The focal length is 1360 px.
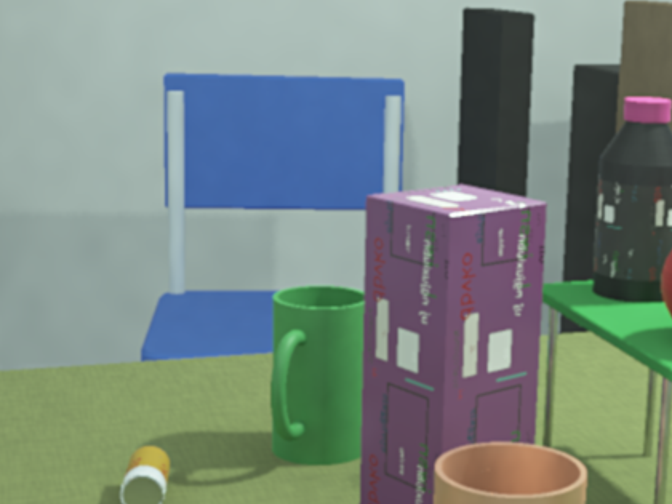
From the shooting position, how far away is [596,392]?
108.6cm

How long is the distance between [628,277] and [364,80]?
158.2 centimetres

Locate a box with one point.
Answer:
(444, 344)

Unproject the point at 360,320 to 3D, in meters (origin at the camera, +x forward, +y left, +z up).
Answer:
(0.917, -0.017, -0.046)

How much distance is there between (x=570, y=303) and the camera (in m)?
0.866

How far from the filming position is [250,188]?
244.1 cm

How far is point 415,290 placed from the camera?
2.458 ft

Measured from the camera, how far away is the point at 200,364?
1.155m

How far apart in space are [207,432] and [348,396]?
12.5 centimetres

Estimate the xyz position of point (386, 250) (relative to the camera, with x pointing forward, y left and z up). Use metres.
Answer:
(0.765, -0.028, 0.001)

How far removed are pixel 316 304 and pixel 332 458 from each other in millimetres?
111

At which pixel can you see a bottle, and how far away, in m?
(639,204), 0.855 m

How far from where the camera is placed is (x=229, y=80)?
7.875ft

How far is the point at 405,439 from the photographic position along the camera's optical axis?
0.771 meters

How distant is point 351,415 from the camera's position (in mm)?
925
